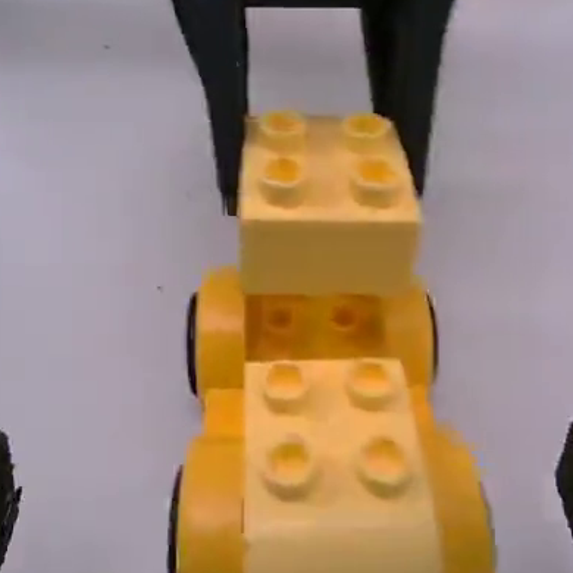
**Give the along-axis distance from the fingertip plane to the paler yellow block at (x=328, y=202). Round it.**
Around 0.03 meters forward.

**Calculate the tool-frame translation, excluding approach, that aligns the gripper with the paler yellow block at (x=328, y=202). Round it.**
It's 0.01 meters right and 0.03 meters up in the gripper's frame.

